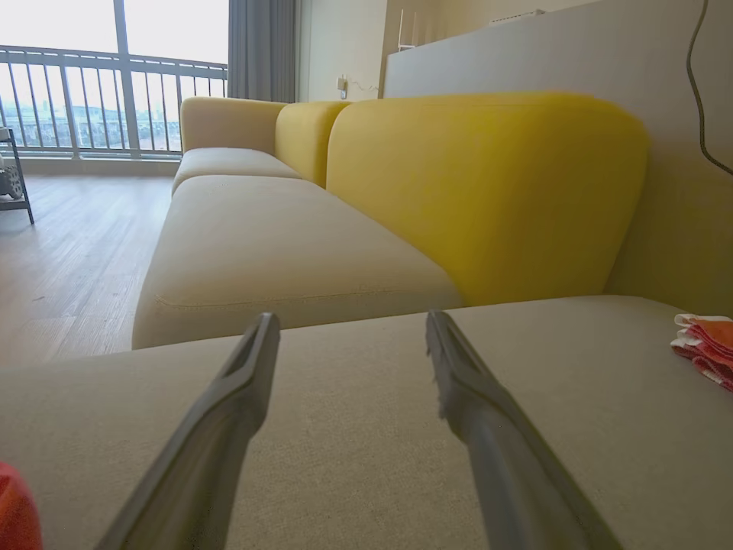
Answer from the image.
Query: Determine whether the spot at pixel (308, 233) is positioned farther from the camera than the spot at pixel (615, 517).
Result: yes
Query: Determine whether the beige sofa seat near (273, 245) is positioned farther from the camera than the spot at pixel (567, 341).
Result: yes
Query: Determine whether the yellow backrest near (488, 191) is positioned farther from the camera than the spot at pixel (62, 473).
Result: yes
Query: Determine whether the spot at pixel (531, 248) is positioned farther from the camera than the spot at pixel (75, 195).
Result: no
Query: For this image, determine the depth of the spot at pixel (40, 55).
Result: Roughly 288.5 cm from the viewpoint.
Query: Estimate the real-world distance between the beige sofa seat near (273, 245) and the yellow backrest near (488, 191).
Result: Estimated: 42.7 cm.
